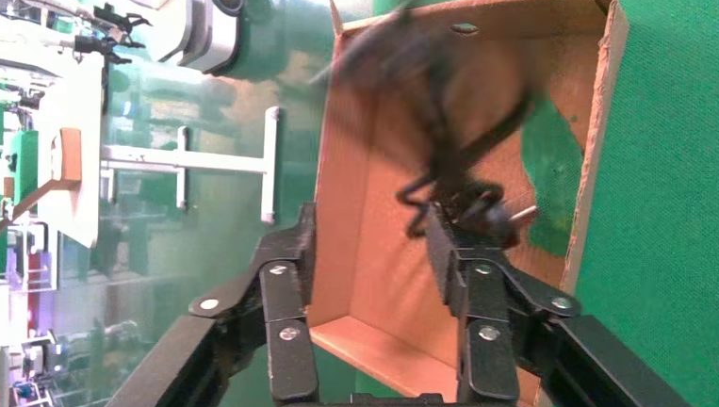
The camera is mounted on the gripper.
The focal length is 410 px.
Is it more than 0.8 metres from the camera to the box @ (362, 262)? No
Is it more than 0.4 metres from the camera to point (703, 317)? No
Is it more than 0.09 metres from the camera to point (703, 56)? Yes
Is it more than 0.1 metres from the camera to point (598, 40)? Yes
